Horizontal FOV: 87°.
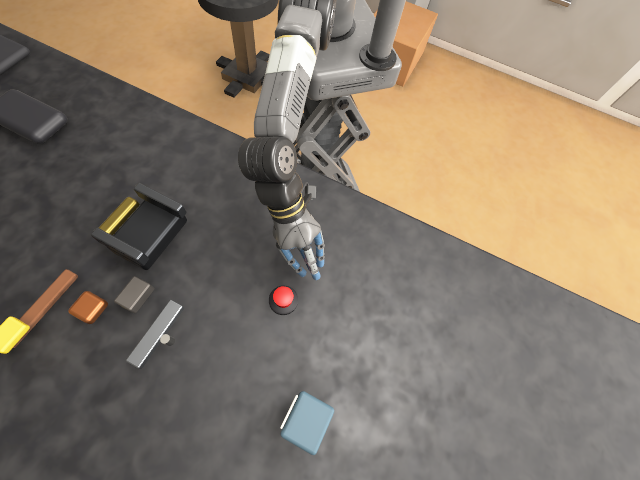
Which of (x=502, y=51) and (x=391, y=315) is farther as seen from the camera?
(x=502, y=51)

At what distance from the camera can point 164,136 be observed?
85.0cm

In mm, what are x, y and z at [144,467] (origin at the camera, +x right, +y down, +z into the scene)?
(-291, 378, 560)

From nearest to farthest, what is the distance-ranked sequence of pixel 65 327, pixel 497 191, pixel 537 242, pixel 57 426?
pixel 57 426
pixel 65 327
pixel 537 242
pixel 497 191

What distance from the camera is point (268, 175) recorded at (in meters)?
0.475

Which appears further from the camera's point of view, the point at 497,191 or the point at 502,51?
the point at 502,51

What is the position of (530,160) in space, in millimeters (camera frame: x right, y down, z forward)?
(1314, -496, 2106)

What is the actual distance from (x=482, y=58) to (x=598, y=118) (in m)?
0.889

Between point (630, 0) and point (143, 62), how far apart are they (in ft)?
9.357

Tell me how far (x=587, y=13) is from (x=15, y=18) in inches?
141.65

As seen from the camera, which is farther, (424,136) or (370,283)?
(424,136)

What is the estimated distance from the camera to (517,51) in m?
2.277

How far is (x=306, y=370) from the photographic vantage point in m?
0.645

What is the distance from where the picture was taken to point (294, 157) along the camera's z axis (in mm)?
500

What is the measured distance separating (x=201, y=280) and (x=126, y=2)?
8.935ft

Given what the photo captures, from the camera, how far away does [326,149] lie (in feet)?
3.945

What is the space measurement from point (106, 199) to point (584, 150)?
265.7cm

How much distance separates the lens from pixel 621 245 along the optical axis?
1.895m

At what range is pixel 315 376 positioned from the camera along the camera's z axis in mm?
642

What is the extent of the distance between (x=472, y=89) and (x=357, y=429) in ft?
7.954

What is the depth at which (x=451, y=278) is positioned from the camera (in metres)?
0.752

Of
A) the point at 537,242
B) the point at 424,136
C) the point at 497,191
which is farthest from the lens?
the point at 424,136

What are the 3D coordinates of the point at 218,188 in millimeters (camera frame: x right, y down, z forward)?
(-240, -122, 799)
